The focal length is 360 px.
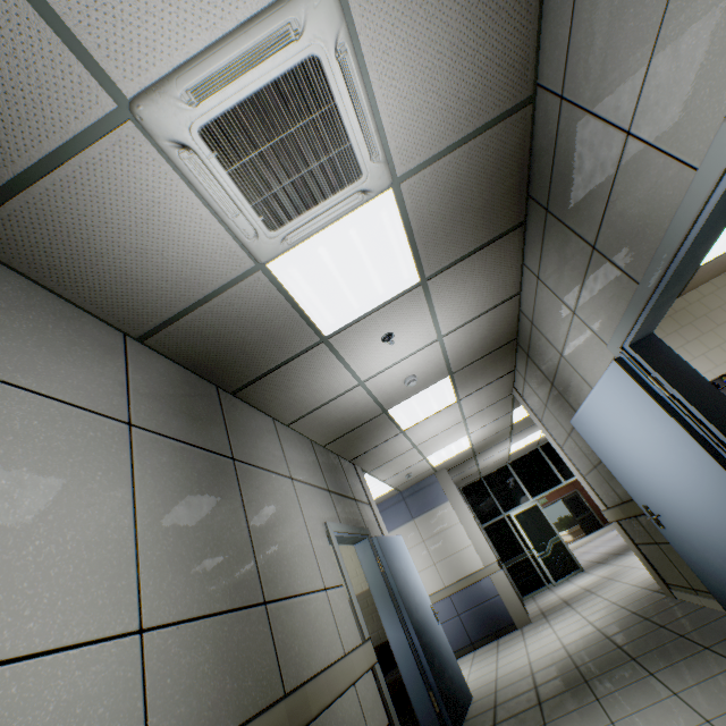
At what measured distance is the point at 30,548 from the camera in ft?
4.20

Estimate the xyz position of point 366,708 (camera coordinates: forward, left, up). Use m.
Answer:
(2.66, -0.03, -2.53)

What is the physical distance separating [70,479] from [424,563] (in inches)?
316

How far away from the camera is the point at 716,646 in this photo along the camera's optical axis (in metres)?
2.99

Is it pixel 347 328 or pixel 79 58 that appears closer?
pixel 79 58

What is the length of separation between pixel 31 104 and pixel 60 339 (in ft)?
3.41

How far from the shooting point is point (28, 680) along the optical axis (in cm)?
110

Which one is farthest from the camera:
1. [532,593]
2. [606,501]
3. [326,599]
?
[532,593]

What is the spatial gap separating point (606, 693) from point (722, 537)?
1.74 m

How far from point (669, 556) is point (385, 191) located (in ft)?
16.1

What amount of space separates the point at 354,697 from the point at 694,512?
288 centimetres

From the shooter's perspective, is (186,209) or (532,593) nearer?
(186,209)

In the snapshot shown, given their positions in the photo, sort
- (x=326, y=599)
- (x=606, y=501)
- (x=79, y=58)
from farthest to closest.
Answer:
(x=606, y=501), (x=326, y=599), (x=79, y=58)

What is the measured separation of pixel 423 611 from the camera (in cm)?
469

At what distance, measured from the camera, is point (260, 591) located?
89.3 inches

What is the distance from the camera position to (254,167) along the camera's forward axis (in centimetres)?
185

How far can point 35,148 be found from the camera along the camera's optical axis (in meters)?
1.51

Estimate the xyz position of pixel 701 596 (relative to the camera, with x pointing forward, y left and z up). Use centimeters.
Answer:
(381, -356, -245)

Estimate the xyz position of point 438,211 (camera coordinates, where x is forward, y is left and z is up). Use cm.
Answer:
(261, -54, 109)

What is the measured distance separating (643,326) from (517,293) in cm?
154

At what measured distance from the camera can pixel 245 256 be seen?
2.28 m

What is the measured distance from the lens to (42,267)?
6.12ft

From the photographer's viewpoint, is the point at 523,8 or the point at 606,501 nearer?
the point at 523,8
